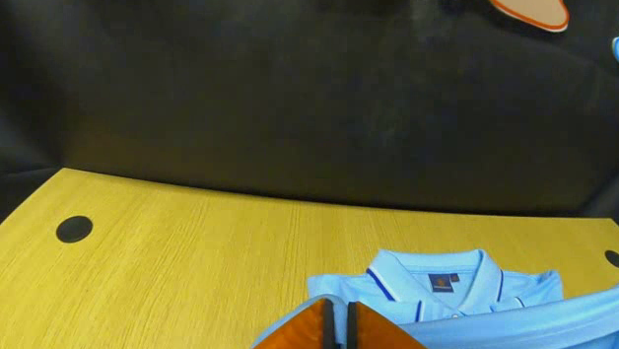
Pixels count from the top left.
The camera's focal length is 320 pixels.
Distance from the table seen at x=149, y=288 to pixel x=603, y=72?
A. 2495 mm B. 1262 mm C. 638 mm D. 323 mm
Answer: C. 638 mm
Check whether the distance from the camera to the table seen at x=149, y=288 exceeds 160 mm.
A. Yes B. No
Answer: A. Yes
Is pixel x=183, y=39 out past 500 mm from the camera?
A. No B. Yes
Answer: A. No
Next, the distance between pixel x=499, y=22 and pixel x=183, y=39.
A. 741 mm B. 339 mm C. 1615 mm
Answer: B. 339 mm
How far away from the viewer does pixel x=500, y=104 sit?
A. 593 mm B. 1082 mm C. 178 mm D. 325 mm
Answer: D. 325 mm
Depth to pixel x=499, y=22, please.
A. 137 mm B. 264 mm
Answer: B. 264 mm
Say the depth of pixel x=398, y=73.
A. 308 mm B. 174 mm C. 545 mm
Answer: A. 308 mm
